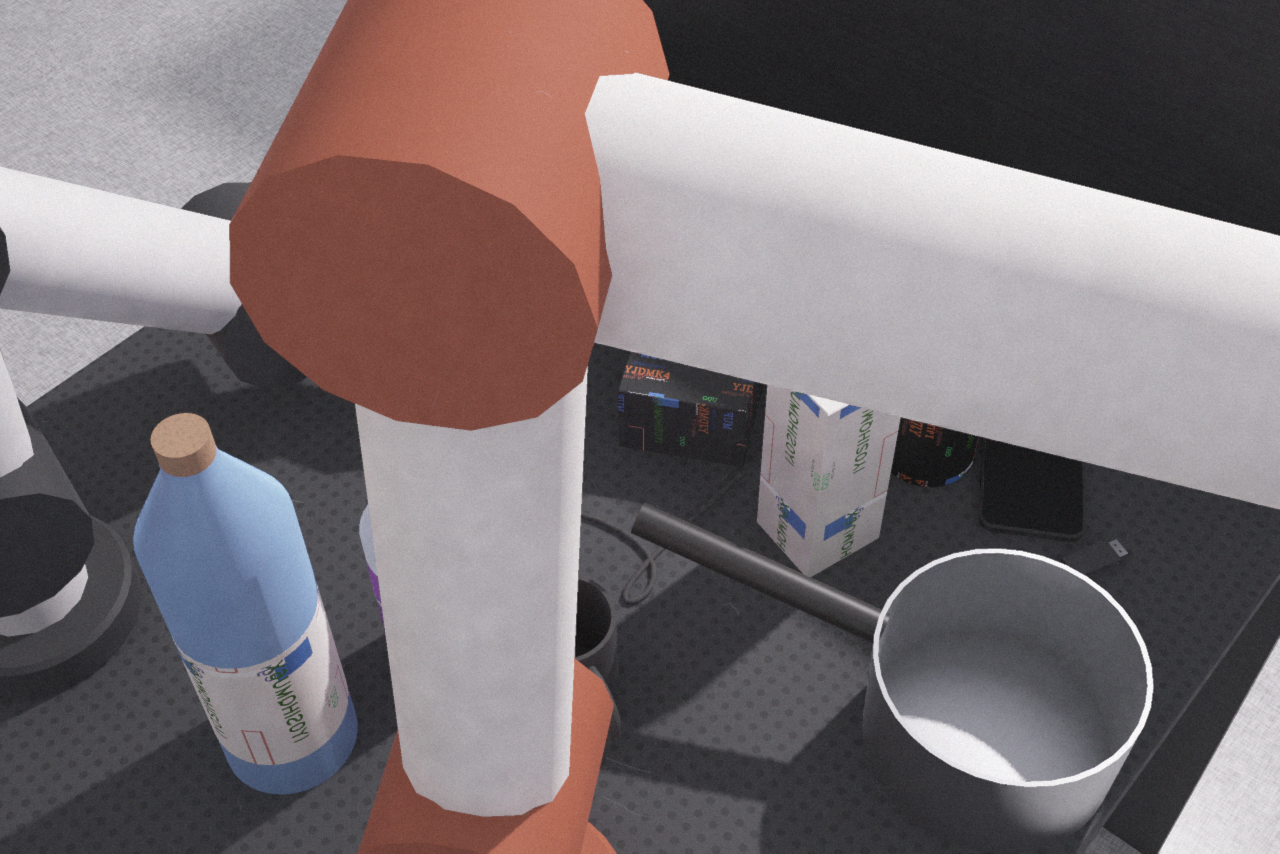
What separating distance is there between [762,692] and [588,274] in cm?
66.6

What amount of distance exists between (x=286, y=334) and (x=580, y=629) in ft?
2.021

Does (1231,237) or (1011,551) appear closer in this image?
(1231,237)

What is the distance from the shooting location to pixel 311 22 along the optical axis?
2.737 m

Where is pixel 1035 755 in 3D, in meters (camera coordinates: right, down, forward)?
(0.259, 0.215, 1.009)

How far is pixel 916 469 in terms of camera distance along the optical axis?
3.745 feet

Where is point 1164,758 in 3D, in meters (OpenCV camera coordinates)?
(0.536, 0.339, 1.574)

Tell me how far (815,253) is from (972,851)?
0.636m

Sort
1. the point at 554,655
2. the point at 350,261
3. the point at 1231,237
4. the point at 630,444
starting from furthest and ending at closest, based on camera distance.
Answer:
the point at 630,444, the point at 554,655, the point at 1231,237, the point at 350,261

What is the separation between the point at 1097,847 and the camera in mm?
1714

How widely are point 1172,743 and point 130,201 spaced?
113.1 cm

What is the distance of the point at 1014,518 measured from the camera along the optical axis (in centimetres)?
112.9

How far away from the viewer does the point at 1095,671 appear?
1023 mm

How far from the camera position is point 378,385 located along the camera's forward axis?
471 millimetres

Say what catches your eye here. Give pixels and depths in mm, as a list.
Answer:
- box (823,476): 1018 mm
- plug (1095,558): 1103 mm

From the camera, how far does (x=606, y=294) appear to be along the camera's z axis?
44.1 cm

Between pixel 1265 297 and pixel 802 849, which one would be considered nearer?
pixel 1265 297

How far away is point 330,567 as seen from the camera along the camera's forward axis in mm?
1118
